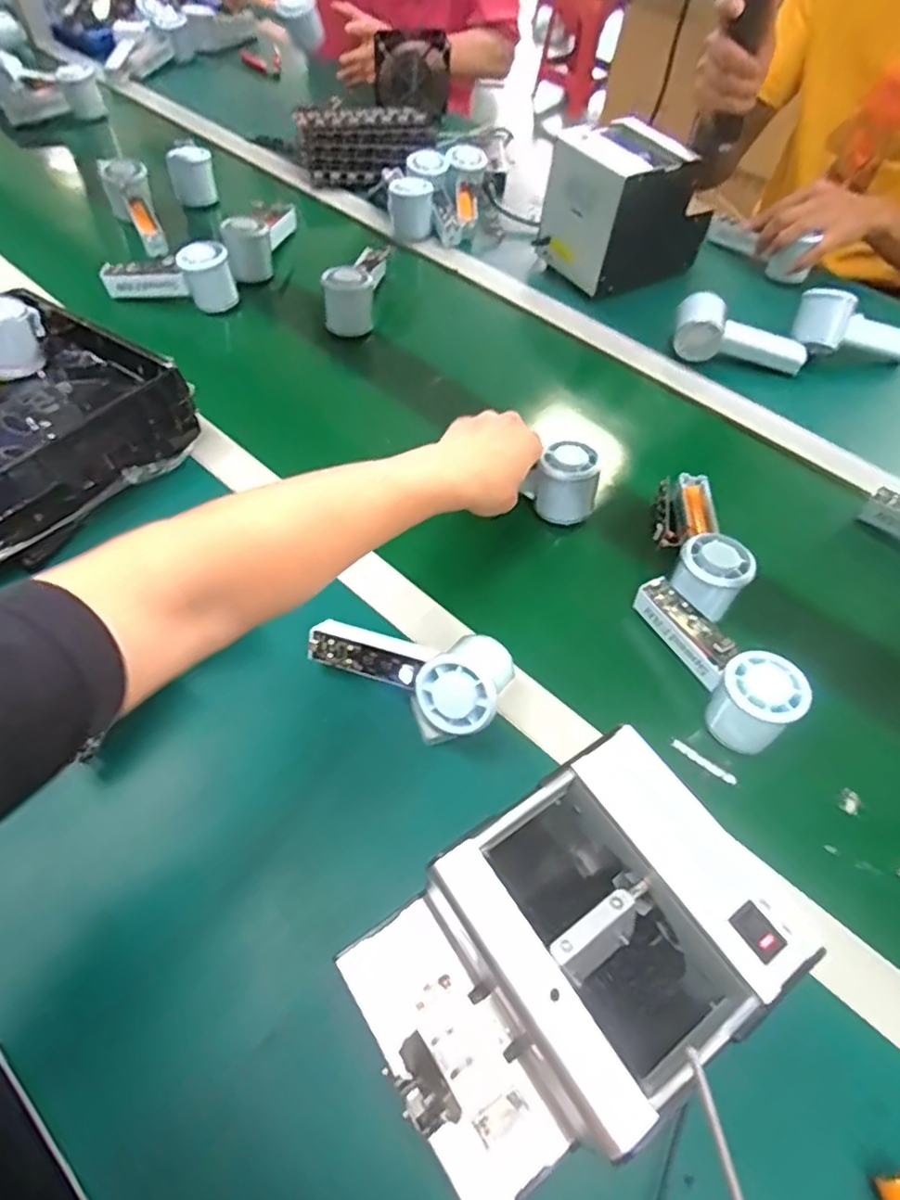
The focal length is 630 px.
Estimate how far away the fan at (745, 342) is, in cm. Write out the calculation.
Edge pixels: (672, 333), (806, 349)
Physical size ≈ 15.9 cm
Apparent size = sqrt((806 - 672)^2 + (349 - 333)^2) = 135 px
Depth = focal length * physical size / apparent size = 630 * 15.9 / 135 = 74.2 cm
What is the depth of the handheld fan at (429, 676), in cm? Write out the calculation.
Edge pixels: (308, 658), (514, 678)
Physical size ≈ 15.3 cm
Apparent size = sqrt((514 - 308)^2 + (678 - 658)^2) = 207 px
Depth = focal length * physical size / apparent size = 630 * 15.3 / 207 = 46.6 cm
